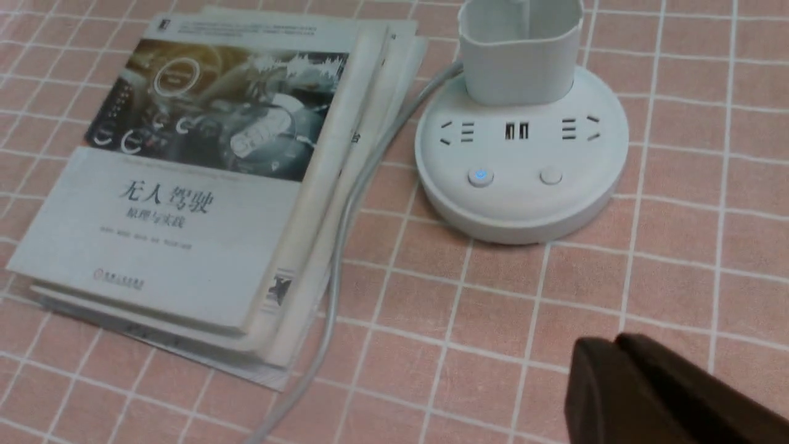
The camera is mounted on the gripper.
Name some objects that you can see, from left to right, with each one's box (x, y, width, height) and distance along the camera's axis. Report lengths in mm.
1. book: [9, 7, 416, 383]; 392 mm
2. white round power strip: [415, 67, 214, 178]; 345 mm
3. white plastic container: [458, 0, 126, 106]; 327 mm

